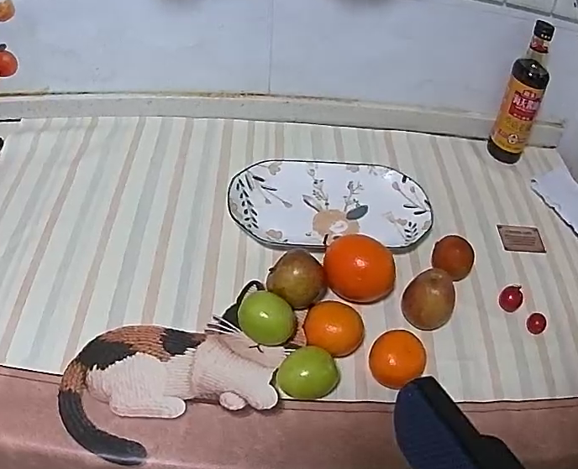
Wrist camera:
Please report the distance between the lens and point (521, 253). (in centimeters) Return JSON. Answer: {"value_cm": 69.4}
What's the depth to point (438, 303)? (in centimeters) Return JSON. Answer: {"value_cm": 56.0}
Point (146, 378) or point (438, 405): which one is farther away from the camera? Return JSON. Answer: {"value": "point (146, 378)"}
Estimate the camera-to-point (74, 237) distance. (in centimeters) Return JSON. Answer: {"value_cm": 63.3}
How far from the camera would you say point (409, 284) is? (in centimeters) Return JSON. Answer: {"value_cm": 59.0}
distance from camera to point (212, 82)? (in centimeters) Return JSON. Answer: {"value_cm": 79.2}
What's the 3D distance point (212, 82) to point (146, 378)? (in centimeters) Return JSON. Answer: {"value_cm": 48.5}
